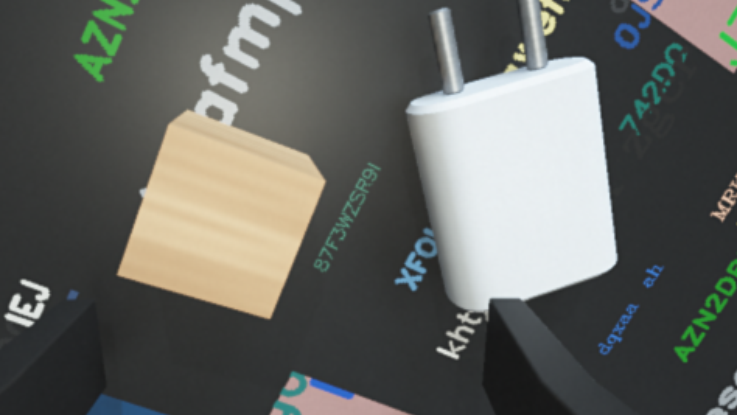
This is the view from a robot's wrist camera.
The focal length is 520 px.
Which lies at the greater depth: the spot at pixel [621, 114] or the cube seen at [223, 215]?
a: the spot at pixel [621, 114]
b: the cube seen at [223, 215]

a

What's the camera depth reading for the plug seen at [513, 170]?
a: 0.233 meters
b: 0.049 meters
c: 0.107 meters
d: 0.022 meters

c

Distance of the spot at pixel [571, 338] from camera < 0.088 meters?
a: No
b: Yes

a

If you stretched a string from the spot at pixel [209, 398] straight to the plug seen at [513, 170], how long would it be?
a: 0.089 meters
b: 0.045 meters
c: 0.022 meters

a

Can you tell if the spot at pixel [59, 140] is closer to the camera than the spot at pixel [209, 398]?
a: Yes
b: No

a

